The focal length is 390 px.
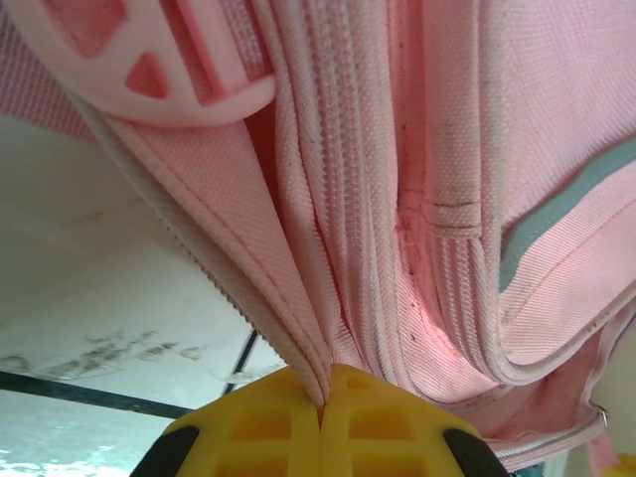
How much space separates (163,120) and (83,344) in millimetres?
69

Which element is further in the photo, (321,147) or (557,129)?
(557,129)

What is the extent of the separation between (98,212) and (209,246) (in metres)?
0.046

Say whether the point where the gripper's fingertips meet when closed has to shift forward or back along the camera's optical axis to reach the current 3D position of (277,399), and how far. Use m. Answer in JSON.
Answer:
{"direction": "back", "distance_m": 0.020}

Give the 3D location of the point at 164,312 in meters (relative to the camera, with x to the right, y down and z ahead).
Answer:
(-0.045, 0.021, 0.116)

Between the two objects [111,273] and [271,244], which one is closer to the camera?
[271,244]

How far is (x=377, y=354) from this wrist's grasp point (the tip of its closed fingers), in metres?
0.020

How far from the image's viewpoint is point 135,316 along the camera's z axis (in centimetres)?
11.0

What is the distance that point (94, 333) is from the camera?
4.04 inches

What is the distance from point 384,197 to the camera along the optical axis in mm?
85

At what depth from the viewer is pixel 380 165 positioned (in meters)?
0.081

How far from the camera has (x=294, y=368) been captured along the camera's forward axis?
7.5 cm

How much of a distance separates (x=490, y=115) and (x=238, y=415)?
0.079m

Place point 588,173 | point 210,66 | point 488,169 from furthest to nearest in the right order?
point 588,173 > point 488,169 > point 210,66

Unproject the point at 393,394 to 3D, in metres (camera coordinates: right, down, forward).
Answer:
(0.015, 0.030, 0.076)

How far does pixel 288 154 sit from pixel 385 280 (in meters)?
0.039

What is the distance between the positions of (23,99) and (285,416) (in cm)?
8.7

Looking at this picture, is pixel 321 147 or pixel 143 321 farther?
pixel 143 321

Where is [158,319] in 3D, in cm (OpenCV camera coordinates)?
(-4.6, 2.3, 11.4)

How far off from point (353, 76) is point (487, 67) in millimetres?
30

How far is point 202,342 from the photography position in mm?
126

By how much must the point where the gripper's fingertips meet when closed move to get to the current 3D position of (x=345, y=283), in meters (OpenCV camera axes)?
(0.005, -0.024, -0.001)

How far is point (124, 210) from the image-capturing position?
0.104 metres

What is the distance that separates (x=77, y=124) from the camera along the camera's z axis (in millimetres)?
93

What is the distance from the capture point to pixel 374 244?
3.52 inches

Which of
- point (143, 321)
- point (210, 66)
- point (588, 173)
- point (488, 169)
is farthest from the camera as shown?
point (588, 173)

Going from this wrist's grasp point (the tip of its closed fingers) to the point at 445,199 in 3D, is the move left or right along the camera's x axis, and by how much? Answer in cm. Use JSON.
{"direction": "right", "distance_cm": 3.0}
